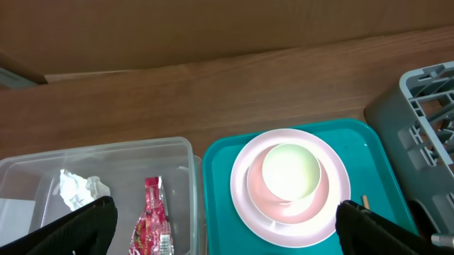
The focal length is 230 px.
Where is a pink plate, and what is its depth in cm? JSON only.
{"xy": [301, 234], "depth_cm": 34.2}
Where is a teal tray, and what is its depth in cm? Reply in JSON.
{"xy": [349, 135], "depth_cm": 40.2}
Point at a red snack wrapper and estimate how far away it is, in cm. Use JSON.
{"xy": [152, 241], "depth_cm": 35.7}
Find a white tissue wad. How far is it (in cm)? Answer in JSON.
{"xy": [81, 190], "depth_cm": 36.0}
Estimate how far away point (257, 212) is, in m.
0.355
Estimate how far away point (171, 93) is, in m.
0.490
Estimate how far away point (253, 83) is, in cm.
47.4
